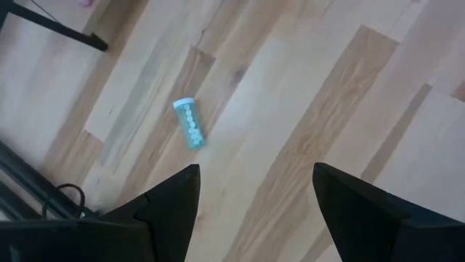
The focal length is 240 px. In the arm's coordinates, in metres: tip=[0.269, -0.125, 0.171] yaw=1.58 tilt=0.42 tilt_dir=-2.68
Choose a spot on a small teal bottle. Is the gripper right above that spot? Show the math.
Small teal bottle: pixel (184, 105)
Spot straight below the gripper: (272, 153)
Gap right in the picture ≈ -0.105 m
Gap up in the picture ≈ 0.059 m
Picture right, in the arm's axes = (cos(yaw), sin(yaw)) = (cos(1.58), sin(1.58)) = (-0.009, 1.000)
Picture up, in the arm's axes = (-sin(yaw), cos(yaw)) = (-1.000, -0.009)
Move = gap right * picture right + gap up * picture up = -0.105 * (-0.009, 1.000) + 0.059 * (-1.000, -0.009) = (-0.058, -0.106) m
New position = tip + move = (0.269, -0.125) + (-0.058, -0.106) = (0.211, -0.231) m
Length of the move = sqrt((-0.058)^2 + (-0.106)^2) = 0.121 m
Lined up (within 0.02 m)? 0.121 >= 0.02, so no
